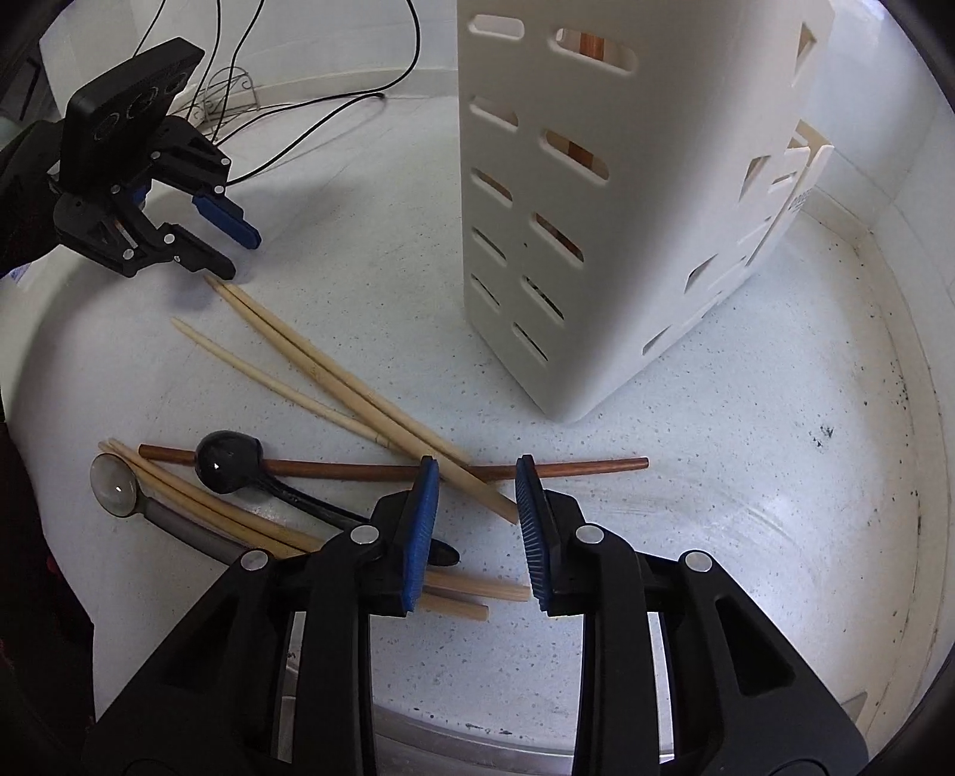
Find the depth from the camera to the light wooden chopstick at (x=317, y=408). 14.8 cm
